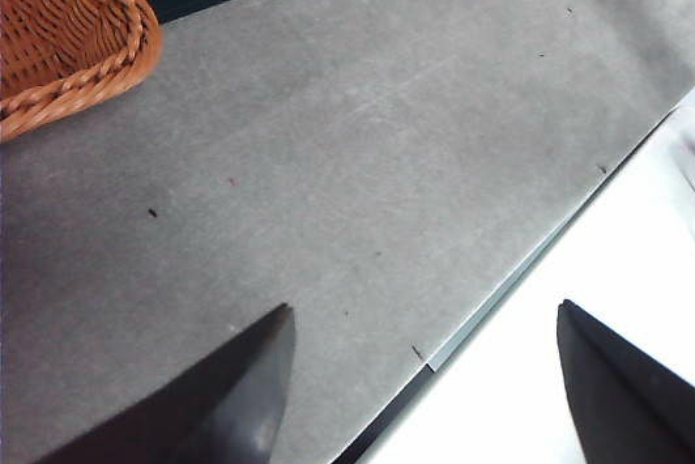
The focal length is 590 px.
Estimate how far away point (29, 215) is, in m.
0.280
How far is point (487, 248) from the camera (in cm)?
38.4
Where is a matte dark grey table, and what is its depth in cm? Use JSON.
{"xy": [392, 123], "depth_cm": 39.5}
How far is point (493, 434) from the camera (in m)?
0.330
